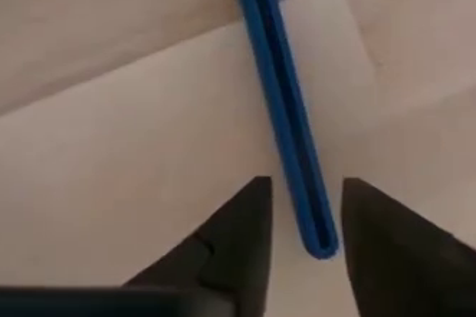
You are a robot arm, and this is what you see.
The thin blue razor at [273, 69] is the target. How far do I shift sideways and vertically to align? Answer in cm. Reply in plain English.

1 centimeter to the left and 2 centimeters up, then it's aligned.

How far to go forward till I'm level with the thin blue razor at [273, 69]? Answer in cm. Tell me briefly.

3 centimeters forward.

